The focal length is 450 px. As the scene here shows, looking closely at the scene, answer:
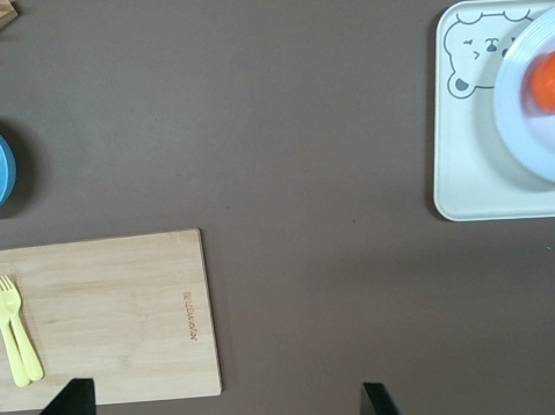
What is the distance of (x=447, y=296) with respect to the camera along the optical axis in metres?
0.613

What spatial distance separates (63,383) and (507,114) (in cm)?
69.9

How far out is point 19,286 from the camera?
0.593 meters

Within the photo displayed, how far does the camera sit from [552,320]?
2.023 ft

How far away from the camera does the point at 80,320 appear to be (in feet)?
1.966

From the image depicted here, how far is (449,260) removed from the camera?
60.7cm

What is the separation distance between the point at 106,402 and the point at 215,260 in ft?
0.864

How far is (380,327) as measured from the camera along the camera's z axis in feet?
2.028

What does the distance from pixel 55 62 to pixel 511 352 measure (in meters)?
0.723

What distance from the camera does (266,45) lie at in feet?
1.882

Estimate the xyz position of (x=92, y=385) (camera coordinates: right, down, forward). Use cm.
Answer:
(-6.7, 6.5, 15.6)

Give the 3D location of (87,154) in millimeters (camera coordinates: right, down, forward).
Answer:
(-250, -69, 587)

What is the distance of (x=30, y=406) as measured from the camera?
61.5cm

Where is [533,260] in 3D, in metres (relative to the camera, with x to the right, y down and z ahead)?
(0.340, 0.071, 0.607)

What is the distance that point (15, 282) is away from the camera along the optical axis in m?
0.592

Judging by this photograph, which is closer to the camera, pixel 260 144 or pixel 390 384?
pixel 260 144

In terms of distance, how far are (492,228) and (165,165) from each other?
1.439ft

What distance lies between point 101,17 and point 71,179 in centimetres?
20.8

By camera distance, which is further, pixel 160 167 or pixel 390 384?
pixel 390 384

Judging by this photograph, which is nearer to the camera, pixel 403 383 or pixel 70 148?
pixel 70 148

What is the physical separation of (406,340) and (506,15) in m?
0.431
